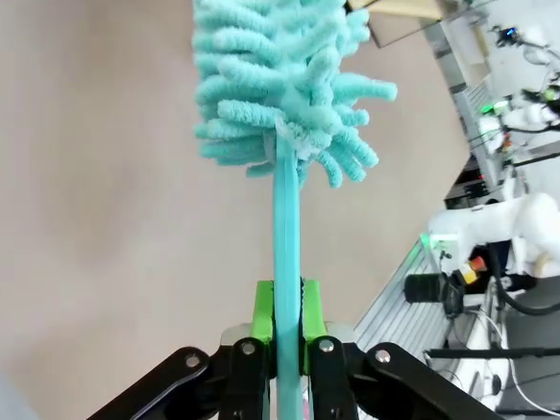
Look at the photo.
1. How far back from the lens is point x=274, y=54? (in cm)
11.6cm or so.
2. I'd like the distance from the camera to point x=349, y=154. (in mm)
139mm or so.
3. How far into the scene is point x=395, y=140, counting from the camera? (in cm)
65.6cm or so.
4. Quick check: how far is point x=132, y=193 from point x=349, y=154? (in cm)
Just about 23.4cm.
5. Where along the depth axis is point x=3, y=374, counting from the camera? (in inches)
Point x=3, y=374 sits about 7.7in away.
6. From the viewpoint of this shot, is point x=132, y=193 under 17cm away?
no
